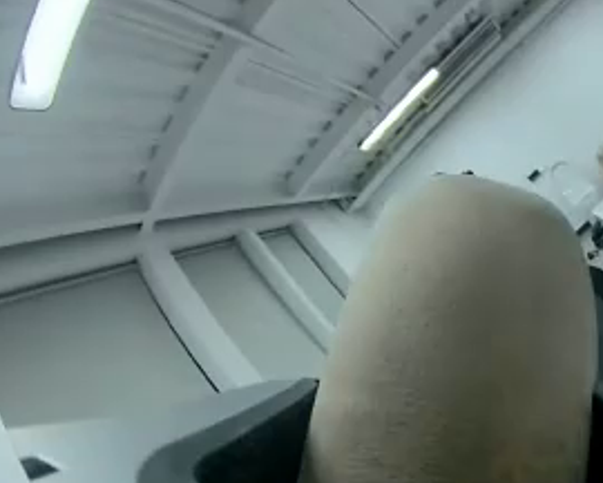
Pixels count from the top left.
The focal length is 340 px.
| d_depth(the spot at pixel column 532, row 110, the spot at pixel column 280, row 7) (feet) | 4.7 |
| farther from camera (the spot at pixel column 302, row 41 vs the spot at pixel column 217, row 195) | spot at pixel column 217, row 195 |
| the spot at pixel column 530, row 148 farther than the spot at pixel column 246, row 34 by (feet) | 5.0 |
